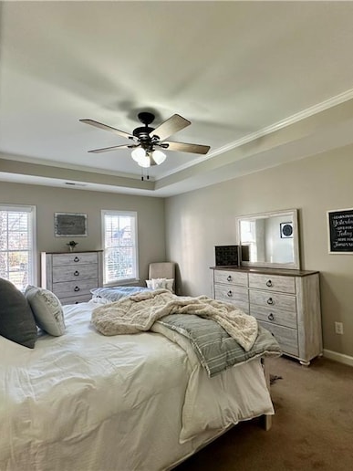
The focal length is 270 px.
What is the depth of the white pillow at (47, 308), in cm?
184.8
